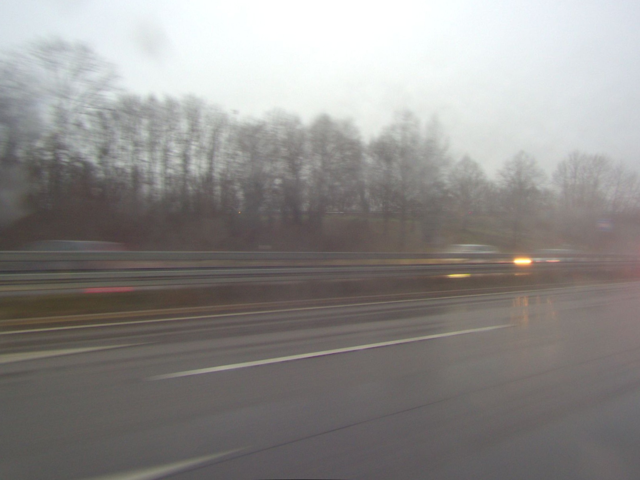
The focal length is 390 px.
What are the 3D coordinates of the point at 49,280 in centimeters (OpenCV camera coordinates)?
(-548, 78, 776)

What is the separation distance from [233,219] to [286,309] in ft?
110

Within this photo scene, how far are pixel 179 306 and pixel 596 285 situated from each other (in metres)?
21.6

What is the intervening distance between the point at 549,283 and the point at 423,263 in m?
5.39

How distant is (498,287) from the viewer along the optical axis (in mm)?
13866

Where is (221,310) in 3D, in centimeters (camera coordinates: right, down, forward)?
(-217, 150, 860)

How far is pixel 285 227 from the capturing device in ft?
122

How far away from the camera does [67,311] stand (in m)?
7.34

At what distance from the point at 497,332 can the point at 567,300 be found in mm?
17273

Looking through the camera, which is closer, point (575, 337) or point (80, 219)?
point (575, 337)

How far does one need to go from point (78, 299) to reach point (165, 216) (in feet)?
83.0

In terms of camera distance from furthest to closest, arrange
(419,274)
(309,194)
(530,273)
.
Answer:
(309,194)
(530,273)
(419,274)

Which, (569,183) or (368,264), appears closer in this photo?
(368,264)

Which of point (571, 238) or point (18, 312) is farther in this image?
point (571, 238)

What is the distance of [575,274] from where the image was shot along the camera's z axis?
2082cm

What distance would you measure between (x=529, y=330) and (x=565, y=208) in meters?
17.9

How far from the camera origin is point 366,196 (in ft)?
209

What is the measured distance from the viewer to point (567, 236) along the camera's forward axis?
71.8ft

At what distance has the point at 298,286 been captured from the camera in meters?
10.5

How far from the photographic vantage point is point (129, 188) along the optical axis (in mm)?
32252

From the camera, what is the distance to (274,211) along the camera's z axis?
136 feet

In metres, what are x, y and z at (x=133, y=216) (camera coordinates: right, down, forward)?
(-14.47, -1.78, 29.98)

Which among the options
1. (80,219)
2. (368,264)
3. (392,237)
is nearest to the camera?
(368,264)
